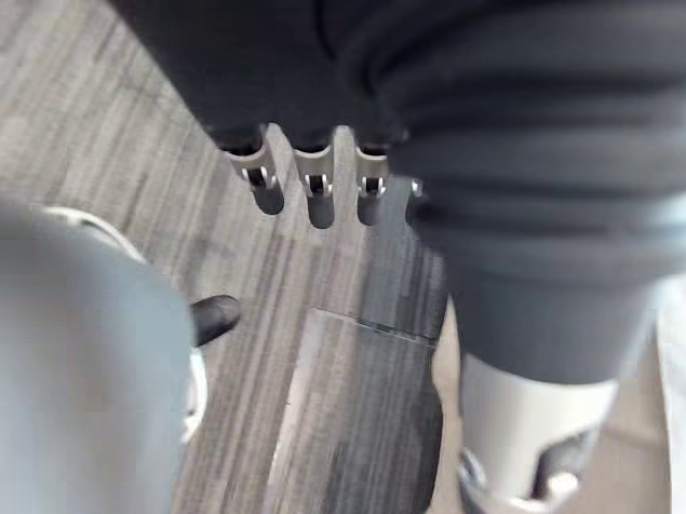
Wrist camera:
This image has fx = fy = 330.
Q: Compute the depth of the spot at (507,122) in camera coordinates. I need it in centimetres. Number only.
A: 4.1
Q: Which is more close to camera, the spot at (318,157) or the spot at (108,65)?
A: spot at (318,157)
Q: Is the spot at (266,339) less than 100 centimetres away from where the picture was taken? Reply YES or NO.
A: YES
